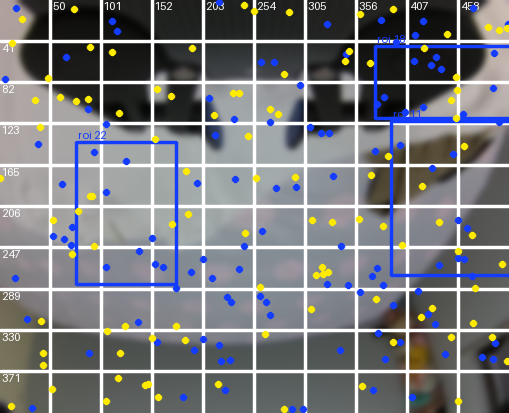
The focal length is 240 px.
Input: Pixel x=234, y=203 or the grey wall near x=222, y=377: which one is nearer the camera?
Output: pixel x=234, y=203
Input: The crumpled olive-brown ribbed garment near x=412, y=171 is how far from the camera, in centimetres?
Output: 26.8
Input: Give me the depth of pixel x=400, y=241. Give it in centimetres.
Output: 43.5
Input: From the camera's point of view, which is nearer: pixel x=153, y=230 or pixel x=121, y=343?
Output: pixel x=153, y=230
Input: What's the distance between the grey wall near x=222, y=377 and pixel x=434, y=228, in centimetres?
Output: 139.7
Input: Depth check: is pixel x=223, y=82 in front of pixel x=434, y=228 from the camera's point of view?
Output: yep
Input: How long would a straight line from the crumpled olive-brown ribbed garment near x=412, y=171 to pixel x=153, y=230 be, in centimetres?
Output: 40.2
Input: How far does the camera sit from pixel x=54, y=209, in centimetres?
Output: 30.2
